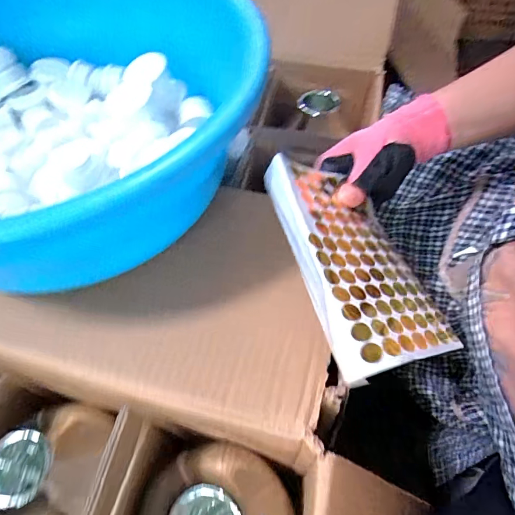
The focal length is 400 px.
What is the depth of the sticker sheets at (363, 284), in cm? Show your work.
Edge pixels: (275, 154), (366, 382)
Real span ≈ 17.4 cm
Apparent span = √((366 − 275)² + (382 − 154)²) = 245 px
Depth = focal length × real span ÷ apparent span = 400 × 17.4 ÷ 245 = 28.4 cm
